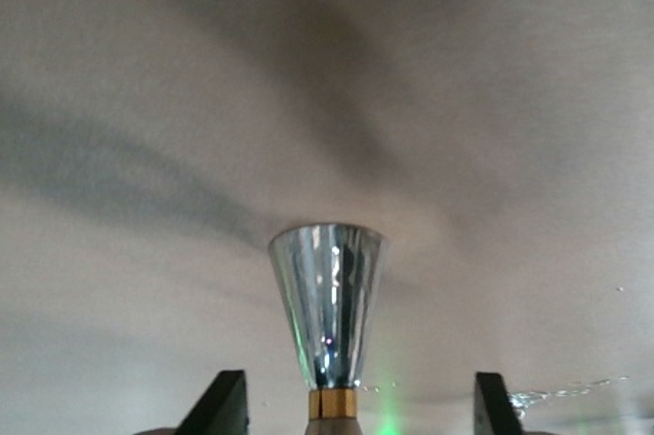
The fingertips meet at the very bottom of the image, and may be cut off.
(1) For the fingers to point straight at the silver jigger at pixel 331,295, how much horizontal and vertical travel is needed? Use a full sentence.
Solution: The gripper is lined up with the silver jigger at pixel 331,295 once it moves 0.9cm left and 3.5cm up.
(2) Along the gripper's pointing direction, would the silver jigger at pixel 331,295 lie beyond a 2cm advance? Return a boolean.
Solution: false
